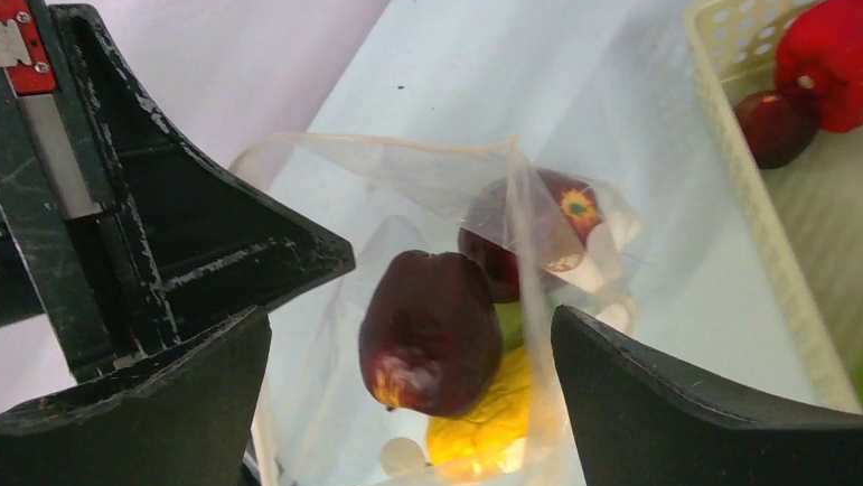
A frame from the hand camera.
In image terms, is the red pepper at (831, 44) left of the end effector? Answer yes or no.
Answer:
No
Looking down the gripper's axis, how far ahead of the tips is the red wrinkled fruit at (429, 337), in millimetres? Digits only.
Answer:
37
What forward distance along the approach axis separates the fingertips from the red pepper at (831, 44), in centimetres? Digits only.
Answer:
18.9
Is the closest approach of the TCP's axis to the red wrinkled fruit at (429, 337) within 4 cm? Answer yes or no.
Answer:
No
